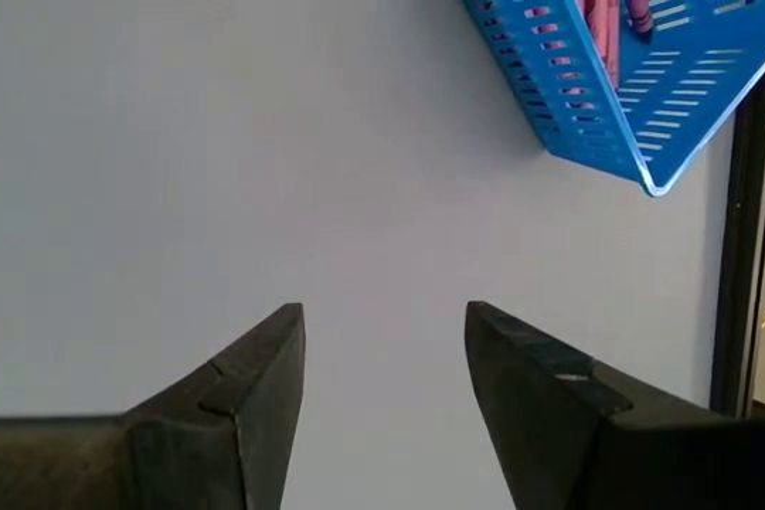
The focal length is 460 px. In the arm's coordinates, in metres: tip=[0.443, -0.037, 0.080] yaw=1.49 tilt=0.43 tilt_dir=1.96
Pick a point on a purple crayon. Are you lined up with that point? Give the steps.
Purple crayon: pixel (646, 30)
Where the gripper would land: (291, 267)
Error right in the image ~ 0.187 m
Error up in the image ~ 0.109 m
Image right, in the arm's axes = (cos(yaw), sin(yaw)) = (cos(1.49), sin(1.49)) = (0.081, 0.997)
Image up, in the arm's axes = (-sin(yaw), cos(yaw)) = (-0.997, 0.081)
Move = error right * image right + error up * image up = 0.187 * (0.081, 0.997) + 0.109 * (-0.997, 0.081) = (-0.094, 0.195) m
Goal = tip + move = (0.443, -0.037) + (-0.094, 0.195) = (0.349, 0.158) m
Length of the move = sqrt((-0.094)**2 + 0.195**2) = 0.216 m
Lined up (within 0.02 m)? 0.216 >= 0.02, so no
